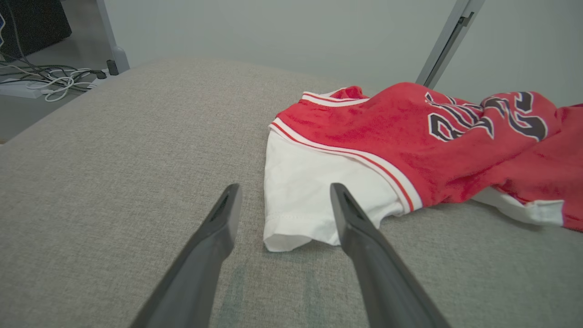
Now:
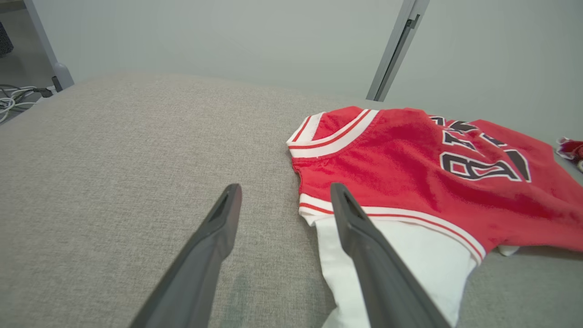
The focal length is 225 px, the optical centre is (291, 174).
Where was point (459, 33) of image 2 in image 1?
[515, 33]
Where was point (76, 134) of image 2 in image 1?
[154, 105]
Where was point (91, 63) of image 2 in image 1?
[147, 48]
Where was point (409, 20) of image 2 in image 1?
[461, 17]
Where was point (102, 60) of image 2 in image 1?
[157, 46]
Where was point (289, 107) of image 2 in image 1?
hidden
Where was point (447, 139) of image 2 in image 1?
moved
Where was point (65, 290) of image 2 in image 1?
[160, 230]
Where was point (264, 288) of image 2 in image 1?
[332, 249]
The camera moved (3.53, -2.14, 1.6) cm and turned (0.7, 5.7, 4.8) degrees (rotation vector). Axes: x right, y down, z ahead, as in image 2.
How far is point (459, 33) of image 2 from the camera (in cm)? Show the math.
Match in image 1: (515, 33)
Lens distortion: too large to triangulate
Depth by eye ≈ 60.2 cm
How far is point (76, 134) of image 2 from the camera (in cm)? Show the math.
Match in image 1: (154, 105)
Lens distortion: too large to triangulate
Depth by eye ≈ 22.9 cm
